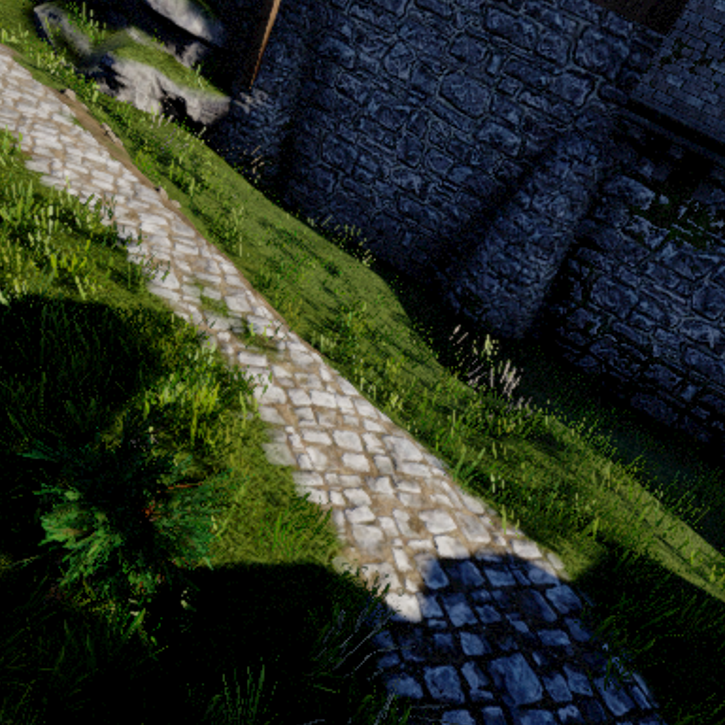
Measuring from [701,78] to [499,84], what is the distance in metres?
4.35

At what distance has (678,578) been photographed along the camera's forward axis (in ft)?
25.3

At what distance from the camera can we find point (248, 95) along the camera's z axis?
16.3m

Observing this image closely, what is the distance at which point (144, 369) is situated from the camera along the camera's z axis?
6548mm

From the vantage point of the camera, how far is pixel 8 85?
35.4 feet

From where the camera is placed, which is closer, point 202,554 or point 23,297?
point 202,554

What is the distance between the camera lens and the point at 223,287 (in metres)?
8.56

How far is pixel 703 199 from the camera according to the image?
1387 centimetres

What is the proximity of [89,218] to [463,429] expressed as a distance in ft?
19.9

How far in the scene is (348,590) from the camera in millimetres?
5487

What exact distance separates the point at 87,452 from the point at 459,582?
3807 millimetres

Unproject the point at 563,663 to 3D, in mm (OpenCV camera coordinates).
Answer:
(1883, 2830, 5886)

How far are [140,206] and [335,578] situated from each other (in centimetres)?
675

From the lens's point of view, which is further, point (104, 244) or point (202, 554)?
point (104, 244)

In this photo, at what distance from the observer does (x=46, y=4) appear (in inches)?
636

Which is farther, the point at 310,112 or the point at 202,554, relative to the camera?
the point at 310,112

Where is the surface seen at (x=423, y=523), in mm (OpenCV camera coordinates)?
(644, 1719, 6562)

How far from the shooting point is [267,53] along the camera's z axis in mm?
15961

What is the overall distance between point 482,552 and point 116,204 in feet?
23.5

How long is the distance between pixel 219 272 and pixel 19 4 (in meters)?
13.7

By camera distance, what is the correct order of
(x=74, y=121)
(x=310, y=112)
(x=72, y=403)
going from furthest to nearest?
1. (x=310, y=112)
2. (x=74, y=121)
3. (x=72, y=403)

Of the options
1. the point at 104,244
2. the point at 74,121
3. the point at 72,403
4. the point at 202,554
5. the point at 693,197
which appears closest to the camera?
the point at 202,554

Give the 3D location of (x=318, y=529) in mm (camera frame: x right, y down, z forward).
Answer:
(-419, 1536, 5625)
